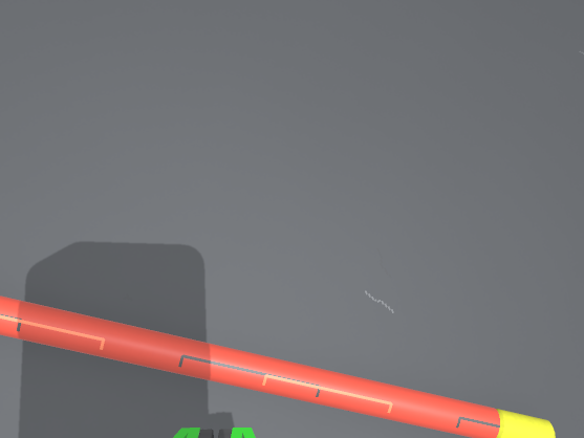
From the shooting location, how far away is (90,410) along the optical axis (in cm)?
11.9

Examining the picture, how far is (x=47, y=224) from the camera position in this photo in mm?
128

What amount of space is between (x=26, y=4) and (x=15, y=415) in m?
0.10

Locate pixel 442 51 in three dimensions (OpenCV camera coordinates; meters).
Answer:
(0.043, -0.047, 0.161)

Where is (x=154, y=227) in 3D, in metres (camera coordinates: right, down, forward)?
(-0.032, 0.002, 0.132)

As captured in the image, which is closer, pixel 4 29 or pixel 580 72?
pixel 4 29

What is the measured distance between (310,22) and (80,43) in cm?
6.0

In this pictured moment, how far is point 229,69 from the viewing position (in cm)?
14.7

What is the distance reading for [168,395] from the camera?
123mm

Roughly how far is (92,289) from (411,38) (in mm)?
107

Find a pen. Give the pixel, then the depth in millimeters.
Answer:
(253, 371), 120 millimeters

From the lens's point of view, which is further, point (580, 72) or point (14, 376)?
point (580, 72)

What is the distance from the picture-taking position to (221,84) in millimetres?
145

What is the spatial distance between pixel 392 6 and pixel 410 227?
6.5cm

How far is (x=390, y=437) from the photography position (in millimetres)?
129

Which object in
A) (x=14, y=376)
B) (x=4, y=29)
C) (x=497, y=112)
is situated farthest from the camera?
(x=497, y=112)

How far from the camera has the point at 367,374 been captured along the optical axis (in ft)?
0.43

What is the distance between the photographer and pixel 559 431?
137mm
